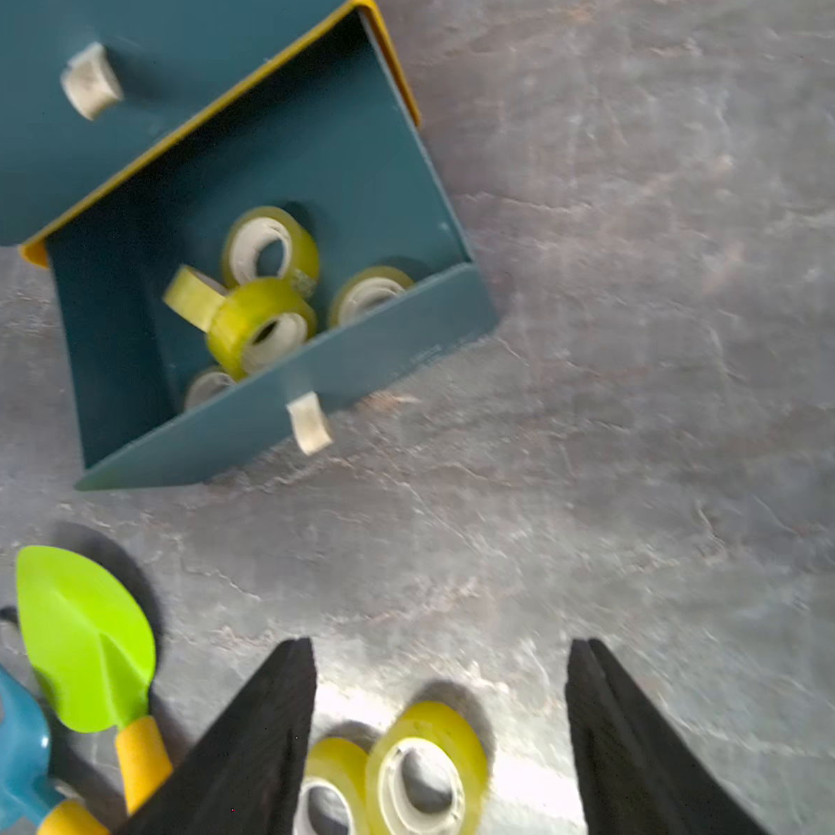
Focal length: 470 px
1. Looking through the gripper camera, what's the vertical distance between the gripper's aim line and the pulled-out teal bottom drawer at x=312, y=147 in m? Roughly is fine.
0.09 up
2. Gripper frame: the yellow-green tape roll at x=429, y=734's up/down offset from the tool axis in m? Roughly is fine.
0.10 down
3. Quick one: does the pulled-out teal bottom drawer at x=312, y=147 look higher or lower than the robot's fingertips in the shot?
higher
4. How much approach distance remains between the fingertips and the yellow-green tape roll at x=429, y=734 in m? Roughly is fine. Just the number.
0.05
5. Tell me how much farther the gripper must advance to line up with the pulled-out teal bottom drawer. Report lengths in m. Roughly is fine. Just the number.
0.24
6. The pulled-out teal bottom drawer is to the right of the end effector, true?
no
